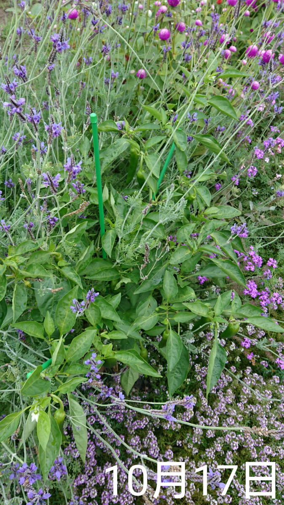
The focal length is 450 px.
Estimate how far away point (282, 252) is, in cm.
118.6
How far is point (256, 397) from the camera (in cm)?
97.3
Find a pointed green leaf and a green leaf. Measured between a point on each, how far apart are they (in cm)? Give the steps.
Pointed green leaf: pixel (212, 145), depth ≈ 84.1 cm
Green leaf: pixel (78, 426), depth ≈ 67.4 cm
Offset across the image ≈ 51.3 cm
Depth offset = 84.1 - 67.4 = 16.7 cm
Total distance = √(offset across the image² + depth offset²) = √(51.3² + 16.7²) = 53.9 cm
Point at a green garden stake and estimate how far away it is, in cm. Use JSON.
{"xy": [98, 174], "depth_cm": 75.1}
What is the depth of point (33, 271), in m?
0.69
